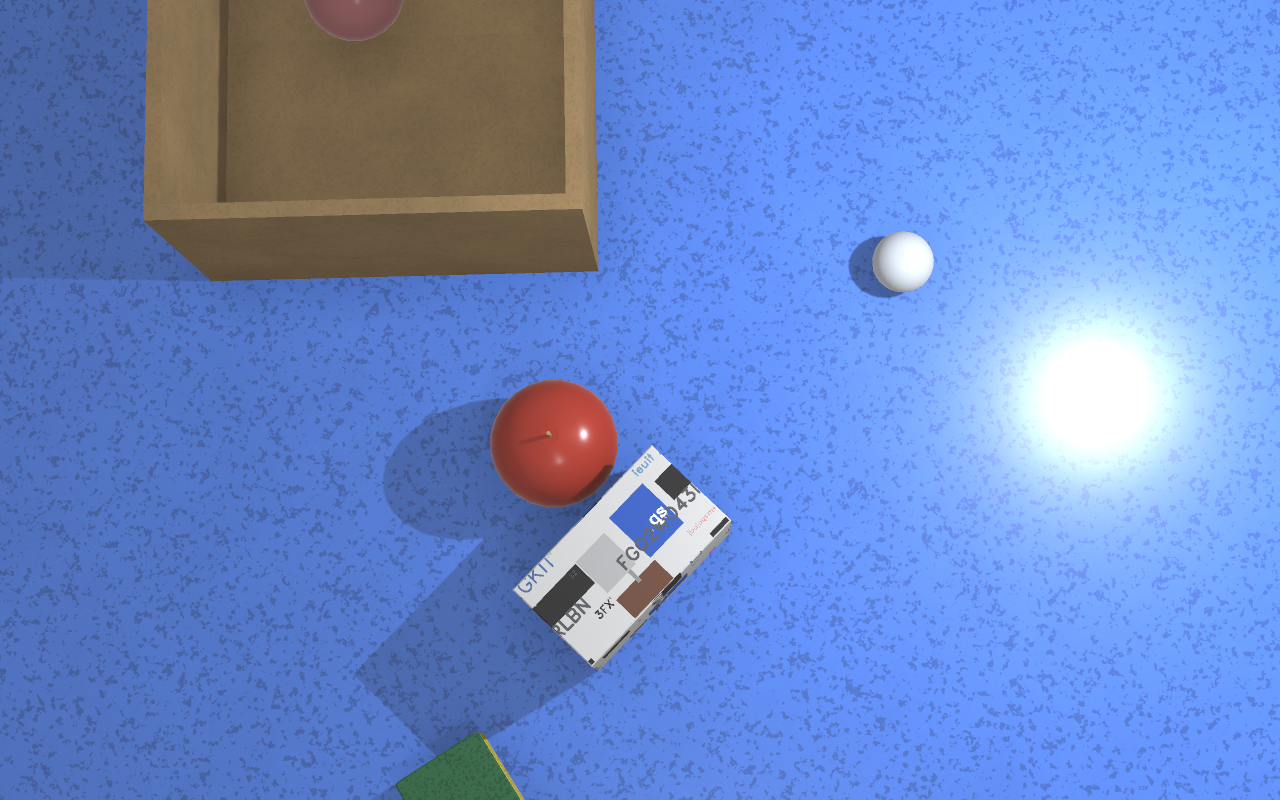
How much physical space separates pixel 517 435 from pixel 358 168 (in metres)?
0.234

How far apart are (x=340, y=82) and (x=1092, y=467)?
564mm

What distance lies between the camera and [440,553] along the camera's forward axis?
4.512 ft

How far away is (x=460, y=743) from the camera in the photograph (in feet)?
4.352

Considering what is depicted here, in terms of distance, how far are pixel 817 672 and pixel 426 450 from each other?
0.294 metres

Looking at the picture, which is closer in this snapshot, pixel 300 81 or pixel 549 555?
pixel 549 555

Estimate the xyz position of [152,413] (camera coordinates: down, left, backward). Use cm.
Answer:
(0.9, 32.4, -139.7)

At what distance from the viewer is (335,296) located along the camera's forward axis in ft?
4.609

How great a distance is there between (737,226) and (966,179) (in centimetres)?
15.6

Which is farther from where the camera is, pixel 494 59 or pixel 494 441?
pixel 494 59

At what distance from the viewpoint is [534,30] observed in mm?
1426

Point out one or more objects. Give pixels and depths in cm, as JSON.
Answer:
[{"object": "ball", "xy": [903, 261], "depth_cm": 135.4}]

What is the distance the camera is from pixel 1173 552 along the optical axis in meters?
1.358

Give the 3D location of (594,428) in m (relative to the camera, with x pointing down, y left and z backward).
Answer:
(0.018, 0.029, -1.317)

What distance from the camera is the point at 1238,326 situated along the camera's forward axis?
4.526 feet

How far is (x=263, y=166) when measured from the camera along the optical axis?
141.8 cm

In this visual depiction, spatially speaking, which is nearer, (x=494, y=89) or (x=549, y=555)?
(x=549, y=555)

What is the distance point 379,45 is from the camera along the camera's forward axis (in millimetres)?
1428
